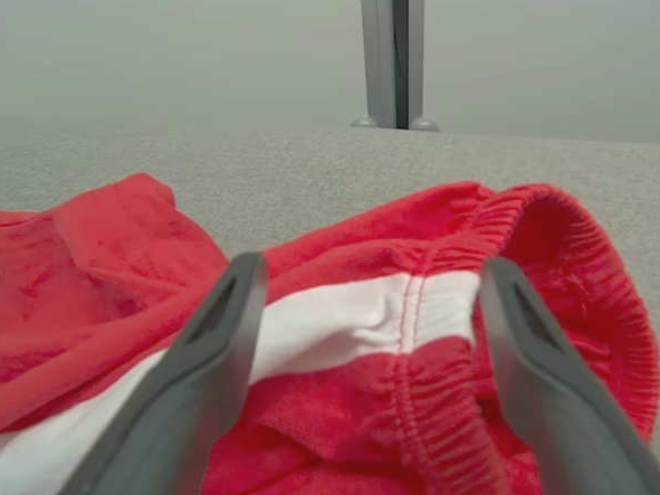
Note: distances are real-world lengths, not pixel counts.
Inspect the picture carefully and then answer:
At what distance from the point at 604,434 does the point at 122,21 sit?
2.505ft

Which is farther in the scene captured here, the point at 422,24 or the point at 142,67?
the point at 142,67

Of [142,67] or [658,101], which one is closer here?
[658,101]

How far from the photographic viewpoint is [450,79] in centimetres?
63.7

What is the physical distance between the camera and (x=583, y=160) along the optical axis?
323mm

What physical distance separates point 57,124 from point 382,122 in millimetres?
379

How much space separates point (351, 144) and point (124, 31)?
1.593 feet

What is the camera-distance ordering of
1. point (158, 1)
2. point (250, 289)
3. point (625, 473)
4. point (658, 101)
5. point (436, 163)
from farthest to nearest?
point (158, 1), point (658, 101), point (436, 163), point (250, 289), point (625, 473)

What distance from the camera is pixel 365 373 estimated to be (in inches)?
4.96

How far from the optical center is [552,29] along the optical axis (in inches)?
22.45

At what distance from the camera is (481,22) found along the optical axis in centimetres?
58.9

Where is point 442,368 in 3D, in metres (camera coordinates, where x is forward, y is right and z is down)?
(0.119, 0.025, 0.027)

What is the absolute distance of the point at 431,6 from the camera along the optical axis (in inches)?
23.47

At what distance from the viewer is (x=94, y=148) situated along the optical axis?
0.392 meters

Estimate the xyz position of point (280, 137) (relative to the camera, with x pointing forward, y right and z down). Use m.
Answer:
(0.380, -0.033, -0.076)

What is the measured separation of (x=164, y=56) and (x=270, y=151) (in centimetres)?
43.1

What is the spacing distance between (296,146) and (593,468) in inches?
12.56

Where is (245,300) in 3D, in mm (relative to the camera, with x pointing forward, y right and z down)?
(94, -14, 9)

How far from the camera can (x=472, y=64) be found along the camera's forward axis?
2.028 feet

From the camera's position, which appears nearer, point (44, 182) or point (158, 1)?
point (44, 182)

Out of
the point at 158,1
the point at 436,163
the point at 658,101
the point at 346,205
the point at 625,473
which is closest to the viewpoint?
the point at 625,473

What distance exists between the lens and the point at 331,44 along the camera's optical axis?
0.648 meters

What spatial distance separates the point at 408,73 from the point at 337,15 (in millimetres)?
105
